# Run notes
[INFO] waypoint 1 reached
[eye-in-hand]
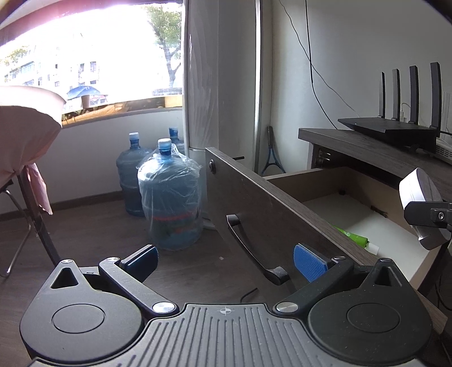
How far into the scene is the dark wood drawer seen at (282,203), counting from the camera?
177 mm.
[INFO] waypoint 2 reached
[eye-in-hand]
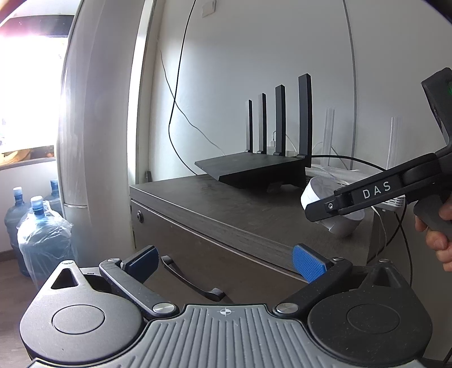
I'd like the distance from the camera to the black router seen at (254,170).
320 mm.
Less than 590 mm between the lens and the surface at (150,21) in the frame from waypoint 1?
No.
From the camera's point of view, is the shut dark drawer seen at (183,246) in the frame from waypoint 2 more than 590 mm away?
No.
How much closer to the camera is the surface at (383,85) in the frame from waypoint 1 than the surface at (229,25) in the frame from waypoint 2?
223 mm.
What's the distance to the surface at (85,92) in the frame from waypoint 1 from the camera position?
1139 mm.
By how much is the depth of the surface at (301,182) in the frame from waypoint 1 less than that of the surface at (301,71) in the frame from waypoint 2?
122 mm.
